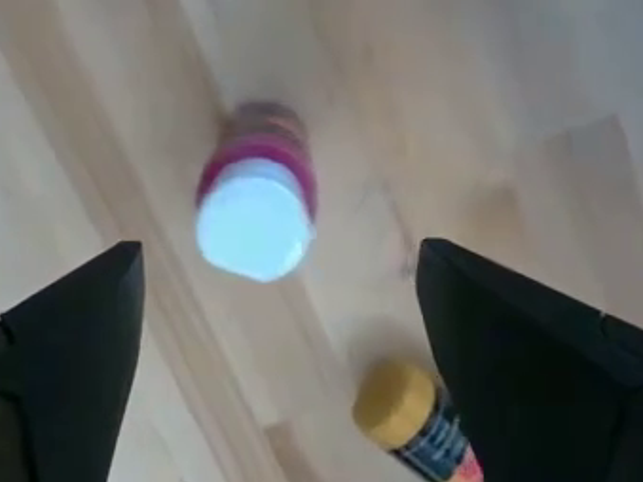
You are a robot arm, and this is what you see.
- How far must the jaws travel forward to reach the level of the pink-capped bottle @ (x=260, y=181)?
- Estimated 3.8 centimeters.
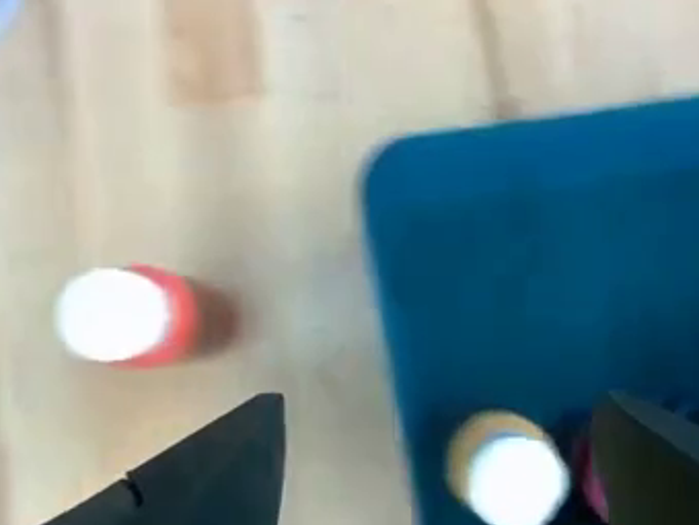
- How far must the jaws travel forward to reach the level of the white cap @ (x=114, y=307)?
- Estimated 8.5 centimeters.
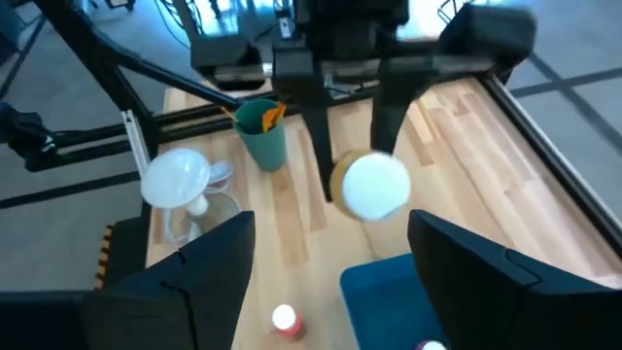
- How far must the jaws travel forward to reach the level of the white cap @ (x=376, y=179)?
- Estimated 1.8 centimeters.
